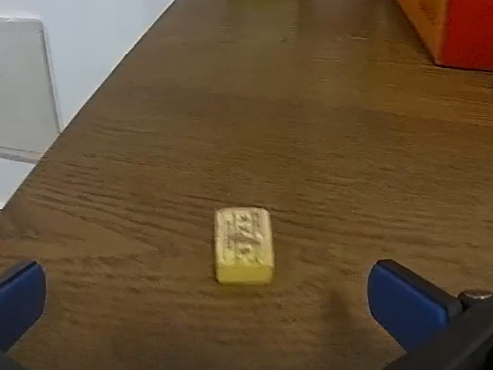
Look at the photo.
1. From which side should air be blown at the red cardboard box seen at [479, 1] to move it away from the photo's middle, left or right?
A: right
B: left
B
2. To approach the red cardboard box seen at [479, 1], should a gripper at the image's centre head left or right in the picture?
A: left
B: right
B
